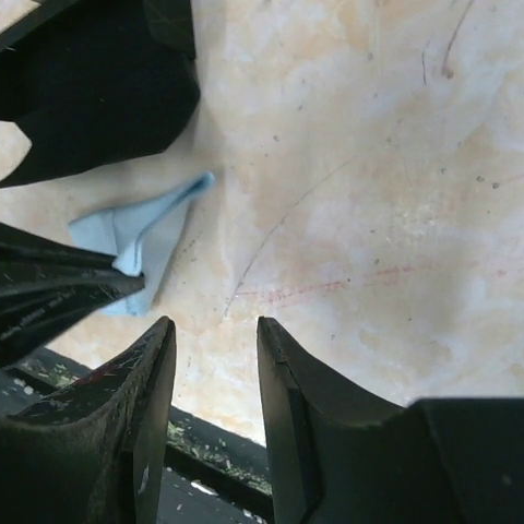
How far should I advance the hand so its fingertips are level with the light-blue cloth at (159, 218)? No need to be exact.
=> roughly 3in
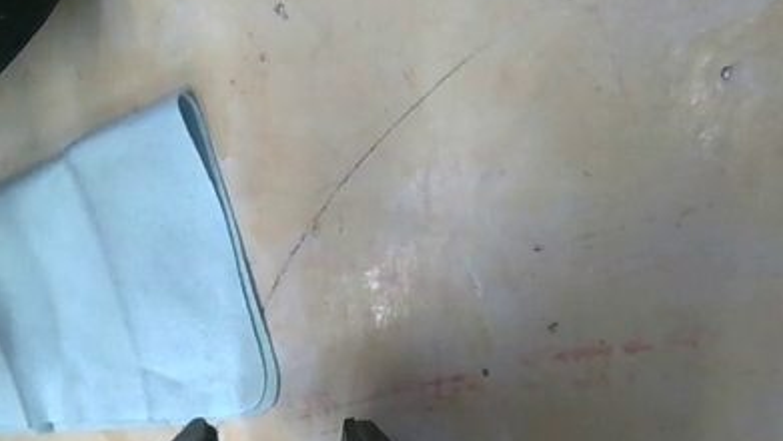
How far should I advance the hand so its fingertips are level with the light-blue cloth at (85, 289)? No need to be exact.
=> roughly 2in
